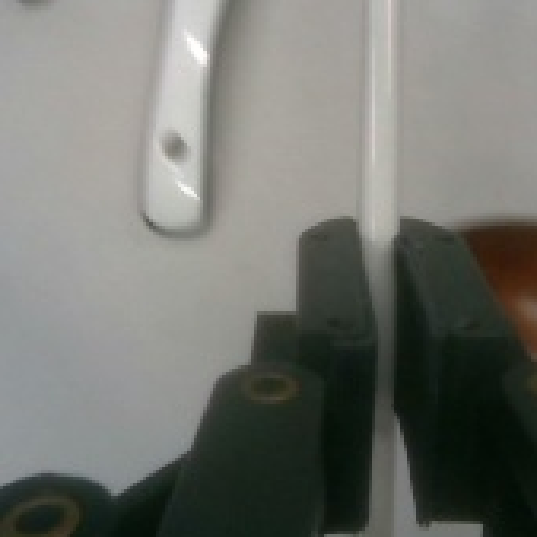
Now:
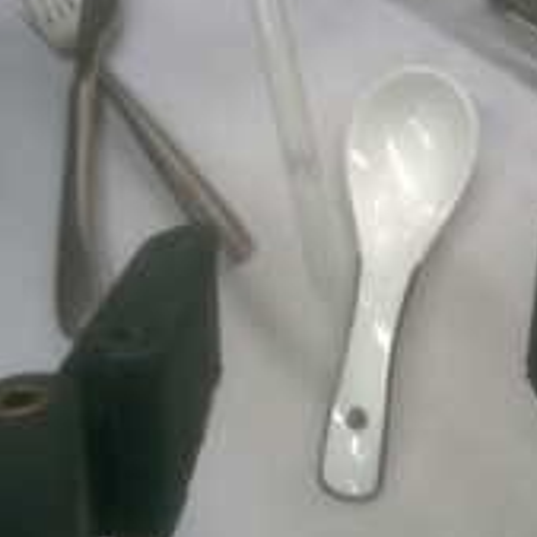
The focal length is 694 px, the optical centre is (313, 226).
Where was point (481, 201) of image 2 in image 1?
out of view
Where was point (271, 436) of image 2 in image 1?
[90, 181]
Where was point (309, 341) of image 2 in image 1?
[126, 74]
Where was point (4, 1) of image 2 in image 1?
out of view
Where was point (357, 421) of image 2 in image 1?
[176, 150]
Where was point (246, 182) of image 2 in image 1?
out of view
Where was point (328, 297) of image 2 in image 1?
[144, 23]
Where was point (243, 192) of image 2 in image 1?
out of view
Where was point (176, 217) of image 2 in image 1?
out of view
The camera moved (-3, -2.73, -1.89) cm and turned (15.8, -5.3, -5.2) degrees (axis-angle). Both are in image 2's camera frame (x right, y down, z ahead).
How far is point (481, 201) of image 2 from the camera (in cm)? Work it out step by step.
Match in image 1: out of view, so can't triangulate
Depth ≈ 22.7 cm
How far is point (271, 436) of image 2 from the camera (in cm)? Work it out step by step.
Match in image 1: (90, 181)
Lens distortion: small
With the camera's turn undone = (90, 181) rotated by (-15.8, 5.3, 5.2) degrees = (152, 356)
Disparity in x = 152 - 271 = -119 px
Pixels from centre = 152 - 313 = -161 px
Depth = (focal length × move right - pixels from centre × move ahead) / disparity = (694 × (-3) - (-161) × (-1.89)) / (-119) = (-2082 - 304.29) / (-119) = -2386.29 / (-119) = 20.1 cm
